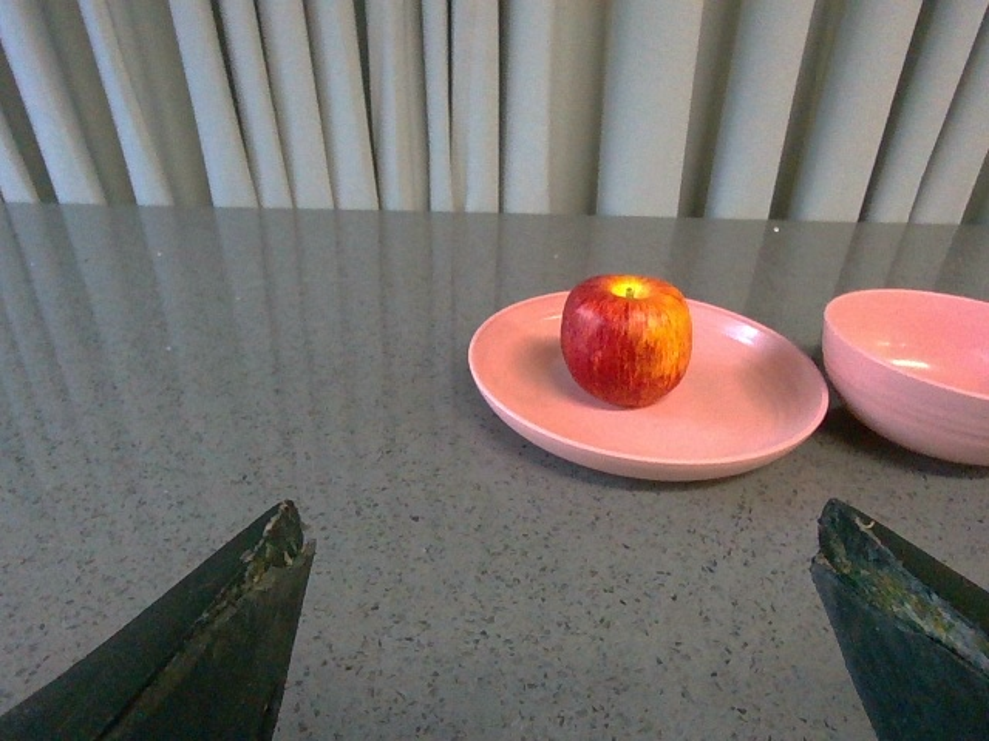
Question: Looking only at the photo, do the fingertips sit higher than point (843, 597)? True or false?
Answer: True.

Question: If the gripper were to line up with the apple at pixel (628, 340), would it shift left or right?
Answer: Right.

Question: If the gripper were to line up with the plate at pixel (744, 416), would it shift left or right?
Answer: Right.

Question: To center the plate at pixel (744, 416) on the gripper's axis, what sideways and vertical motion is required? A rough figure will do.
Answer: 13 centimetres right, then 12 centimetres down.

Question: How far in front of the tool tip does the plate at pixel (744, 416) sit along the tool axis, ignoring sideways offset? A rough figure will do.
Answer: 20 centimetres.

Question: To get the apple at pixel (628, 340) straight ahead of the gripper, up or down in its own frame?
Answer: Down.

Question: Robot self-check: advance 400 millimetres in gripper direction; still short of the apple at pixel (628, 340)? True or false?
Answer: False.

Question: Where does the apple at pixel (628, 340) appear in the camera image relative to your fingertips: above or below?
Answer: Above.

